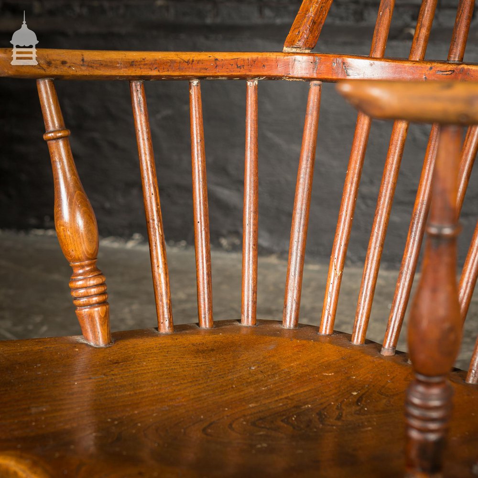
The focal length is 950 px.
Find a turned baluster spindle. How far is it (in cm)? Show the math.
Location: (75, 223)
Edge pixels: (46, 78), (100, 346)
Apparent size = √((100 − 46)² + (346 − 78)²) = 273 px
Real size ≈ 24.0 cm
Depth = focal length × real size ÷ apparent size = 950 × 24.0 ÷ 273 = 83.5 cm
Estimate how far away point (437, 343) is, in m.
0.610
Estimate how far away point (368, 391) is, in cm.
77.3
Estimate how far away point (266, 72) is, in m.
0.861
